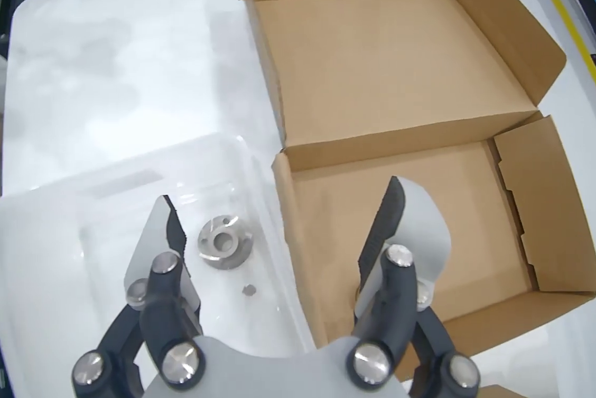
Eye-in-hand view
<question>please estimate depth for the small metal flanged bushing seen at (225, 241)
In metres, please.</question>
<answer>0.267 m.</answer>
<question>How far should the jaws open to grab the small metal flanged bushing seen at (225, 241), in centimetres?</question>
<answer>5.3 cm.</answer>
